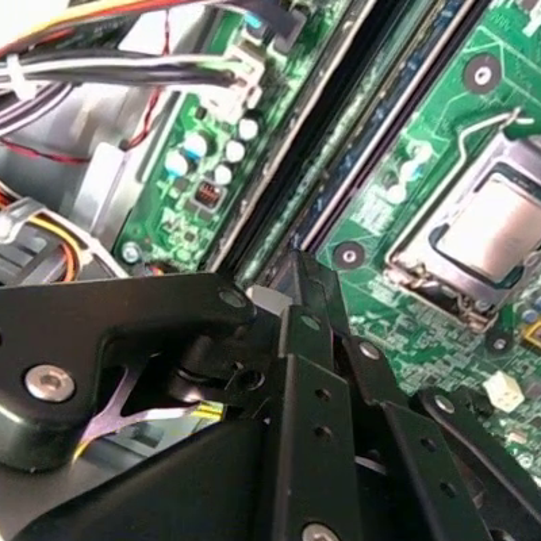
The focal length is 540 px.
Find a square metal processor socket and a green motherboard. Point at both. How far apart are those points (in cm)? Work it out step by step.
Square metal processor socket: pixel (502, 223), depth ≈ 19.0 cm
Green motherboard: pixel (514, 250), depth ≈ 19.5 cm
Difference across the image ≈ 1.1 cm
Depth difference = 19.5 − 19.0 = 0.5 cm
Total distance = √(difference across the image² + depth difference²) = √(1.1² + 0.5²) = 1.2 cm
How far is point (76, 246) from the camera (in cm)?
19.2
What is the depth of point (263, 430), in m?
0.090
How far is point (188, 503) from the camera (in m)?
0.070
